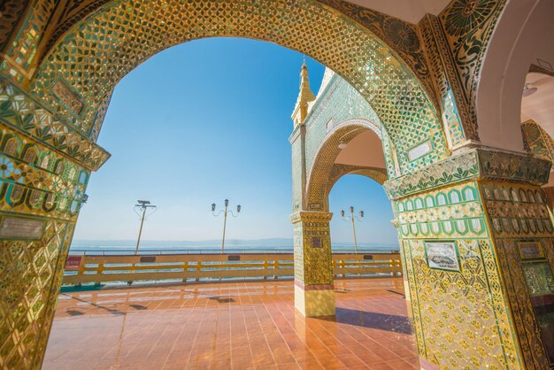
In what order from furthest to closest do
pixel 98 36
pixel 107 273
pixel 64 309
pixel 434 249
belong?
pixel 107 273
pixel 64 309
pixel 434 249
pixel 98 36

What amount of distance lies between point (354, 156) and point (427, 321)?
5190 mm

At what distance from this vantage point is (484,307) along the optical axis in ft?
4.81

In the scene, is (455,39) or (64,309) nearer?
(455,39)

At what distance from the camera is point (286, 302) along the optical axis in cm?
610

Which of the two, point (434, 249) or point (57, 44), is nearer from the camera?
point (57, 44)

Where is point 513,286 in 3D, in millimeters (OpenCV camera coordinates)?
(1519, 650, 1409)

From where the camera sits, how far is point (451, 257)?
66.4 inches

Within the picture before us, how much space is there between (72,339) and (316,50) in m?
5.63

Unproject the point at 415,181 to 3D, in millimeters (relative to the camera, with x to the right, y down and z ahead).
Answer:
(1249, -28, 1979)

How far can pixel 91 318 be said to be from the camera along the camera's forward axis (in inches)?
181

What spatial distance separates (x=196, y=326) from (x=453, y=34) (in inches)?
223

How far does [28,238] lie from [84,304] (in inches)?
245

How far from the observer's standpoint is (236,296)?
6637 mm

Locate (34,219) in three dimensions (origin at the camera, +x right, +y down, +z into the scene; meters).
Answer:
(-1.34, 0.19, 1.22)

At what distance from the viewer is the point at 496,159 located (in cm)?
161

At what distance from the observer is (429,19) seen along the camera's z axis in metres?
2.01

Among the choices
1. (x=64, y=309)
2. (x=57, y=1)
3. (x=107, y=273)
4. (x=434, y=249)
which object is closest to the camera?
(x=57, y=1)

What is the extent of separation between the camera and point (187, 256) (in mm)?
8695

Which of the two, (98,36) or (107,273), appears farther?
(107,273)

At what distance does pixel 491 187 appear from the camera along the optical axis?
1590 millimetres

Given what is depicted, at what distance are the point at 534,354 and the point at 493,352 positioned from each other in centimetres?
21

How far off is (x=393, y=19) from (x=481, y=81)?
0.96 m
